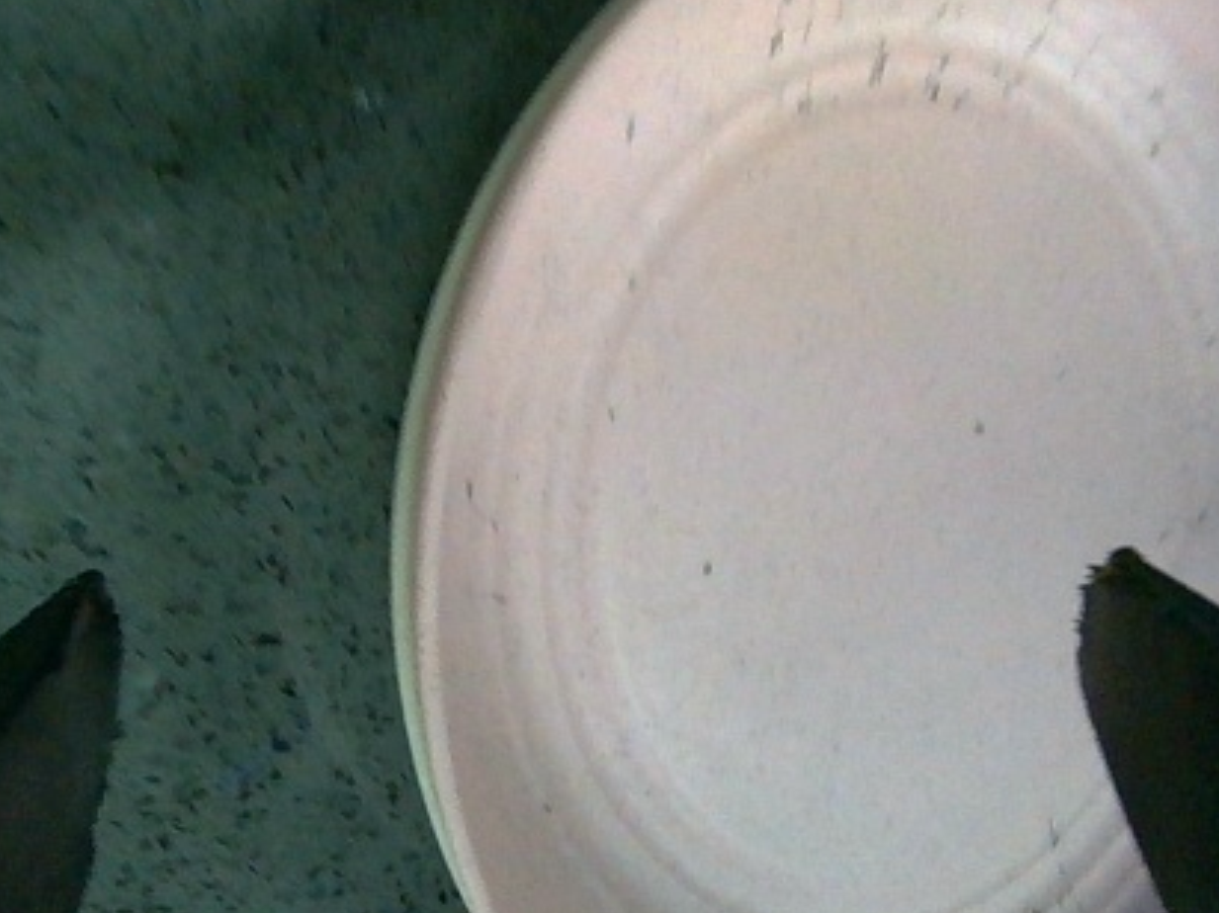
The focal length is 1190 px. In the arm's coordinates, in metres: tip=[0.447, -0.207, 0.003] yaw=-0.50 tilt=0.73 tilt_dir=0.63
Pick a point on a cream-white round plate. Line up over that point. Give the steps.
Cream-white round plate: pixel (419, 517)
Spot straight below the gripper: (388, 565)
Gap right in the image: about 0.003 m
Gap up in the image: about 0.006 m
Image right, in the arm's axes = (cos(yaw), sin(yaw)) = (cos(-0.50), sin(-0.50)) = (0.878, -0.479)
Image up, in the arm's axes = (-sin(yaw), cos(yaw)) = (0.479, 0.878)
Move = gap right * image right + gap up * image up = 0.003 * (0.878, -0.479) + 0.006 * (0.479, 0.878) = (0.006, 0.004) m
Target = tip + move = (0.447, -0.207) + (0.006, 0.004) = (0.453, -0.203) m
Distance to move = sqrt(0.006^2 + 0.004^2) = 0.007 m
Lined up before moving (within 0.02 m)? 0.007 < 0.02, so yes
